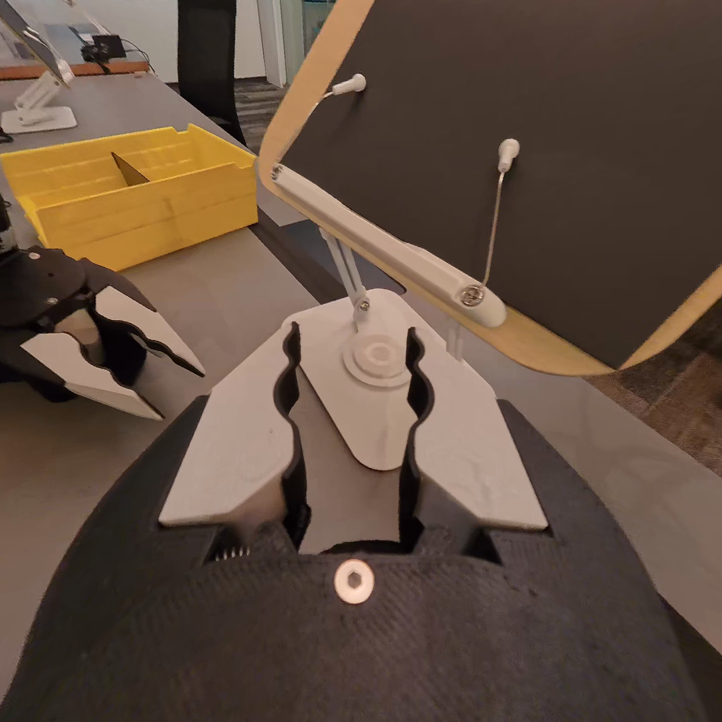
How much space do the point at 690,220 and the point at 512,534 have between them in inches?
6.59

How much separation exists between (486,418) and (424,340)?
43 millimetres

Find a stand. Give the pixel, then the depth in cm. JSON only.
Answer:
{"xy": [368, 425], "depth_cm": 30.9}

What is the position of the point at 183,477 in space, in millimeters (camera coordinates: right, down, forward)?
(-38, 25, 68)

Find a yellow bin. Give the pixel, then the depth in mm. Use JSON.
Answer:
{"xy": [135, 200], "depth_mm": 403}

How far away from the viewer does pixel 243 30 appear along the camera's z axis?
397.6 cm

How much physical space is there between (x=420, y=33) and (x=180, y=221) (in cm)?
38.4

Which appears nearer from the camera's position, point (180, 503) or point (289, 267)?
point (180, 503)

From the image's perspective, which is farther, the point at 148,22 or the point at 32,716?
the point at 148,22

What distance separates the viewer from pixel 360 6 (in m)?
0.257

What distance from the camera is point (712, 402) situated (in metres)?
1.253

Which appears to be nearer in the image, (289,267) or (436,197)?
(436,197)

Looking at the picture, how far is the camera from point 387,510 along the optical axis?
26.4 centimetres

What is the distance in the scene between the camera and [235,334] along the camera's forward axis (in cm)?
38.2

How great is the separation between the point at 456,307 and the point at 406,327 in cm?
21.9

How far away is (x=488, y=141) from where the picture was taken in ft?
0.624

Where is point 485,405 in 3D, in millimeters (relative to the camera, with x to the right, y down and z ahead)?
(35, 12, 91)

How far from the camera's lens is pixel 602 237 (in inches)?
6.18

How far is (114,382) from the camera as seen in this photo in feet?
0.757

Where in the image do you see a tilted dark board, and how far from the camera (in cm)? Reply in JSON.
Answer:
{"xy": [530, 134], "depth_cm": 17.9}
